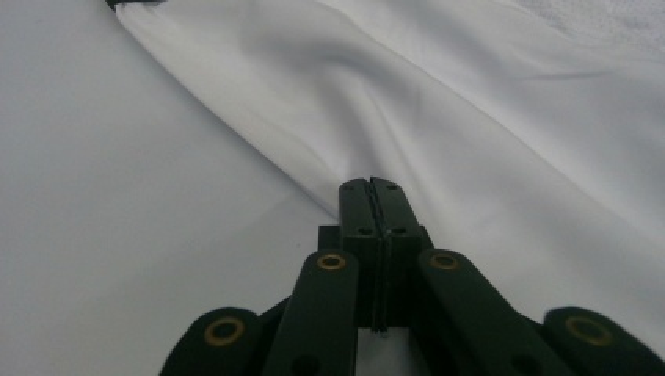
The distance from the camera to the surface at <207, 47> is 15 cm.
From the camera's viewpoint, the closer of the surface at <607, 340> and the surface at <623, 232> is the surface at <607, 340>.
Looking at the surface at <140, 318> and the surface at <27, 16>, the one further back is the surface at <27, 16>.
As far as I can tell, the surface at <330, 68> is 13 cm from the camera.
